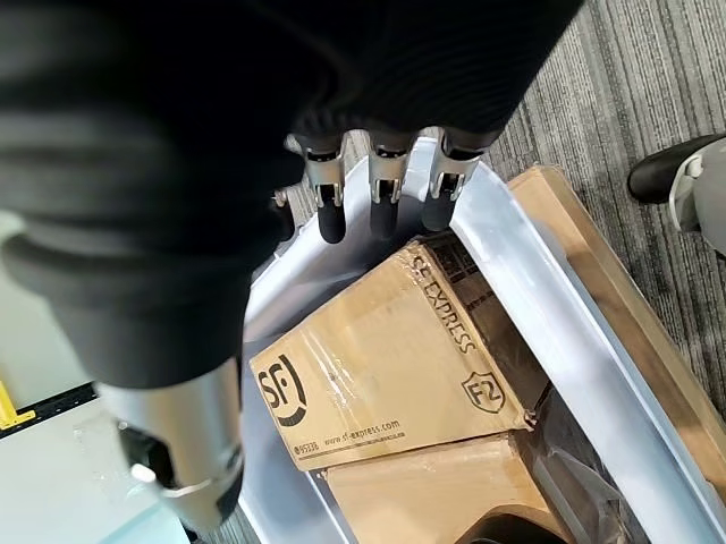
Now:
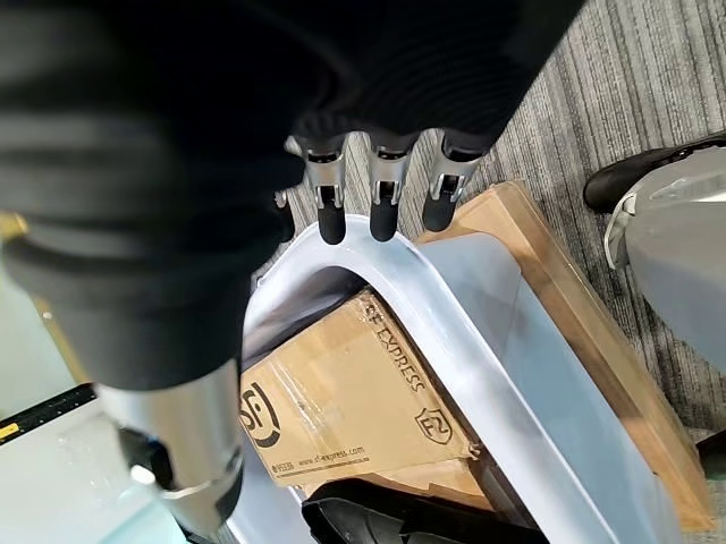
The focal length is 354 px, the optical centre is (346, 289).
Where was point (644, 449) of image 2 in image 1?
[696, 450]
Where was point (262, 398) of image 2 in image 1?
[289, 371]
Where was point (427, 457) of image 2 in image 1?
[472, 430]
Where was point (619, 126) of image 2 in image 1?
[667, 112]
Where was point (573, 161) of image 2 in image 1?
[616, 149]
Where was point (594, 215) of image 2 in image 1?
[639, 206]
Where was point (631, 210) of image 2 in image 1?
[696, 172]
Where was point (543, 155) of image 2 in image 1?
[585, 144]
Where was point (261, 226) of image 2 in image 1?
on the gripper
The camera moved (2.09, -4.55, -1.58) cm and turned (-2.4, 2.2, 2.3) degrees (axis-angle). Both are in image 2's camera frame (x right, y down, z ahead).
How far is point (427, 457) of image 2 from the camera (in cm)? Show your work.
Same point in image 1: (472, 430)
Lens distortion: small
Without the rotation = (472, 430) rotated by (2.4, -2.2, -2.3) degrees = (460, 407)
Shift in y = 407 - 457 = -50 px
Pixels from centre = 407 - 289 = 118 px
Depth = (focal length × move down - pixels from centre × move ahead) / shift = (354 × (-4.55) - 118 × (-1.58)) / (-50) = (-1610.7 - (-186.44)) / (-50) = -1424.26 / (-50) = 28.5 cm
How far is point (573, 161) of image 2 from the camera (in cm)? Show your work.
Same point in image 1: (616, 149)
Lens distortion: small
Without the rotation = (616, 149) rotated by (2.4, -2.2, -2.3) degrees = (594, 125)
Shift in y = 125 - 161 = -36 px
Pixels from centre = 125 - 289 = -164 px
Depth = (focal length × move down - pixels from centre × move ahead) / shift = (354 × (-4.55) - (-164) × (-1.58)) / (-36) = (-1610.7 - 259.12) / (-36) = -1869.82 / (-36) = 51.9 cm
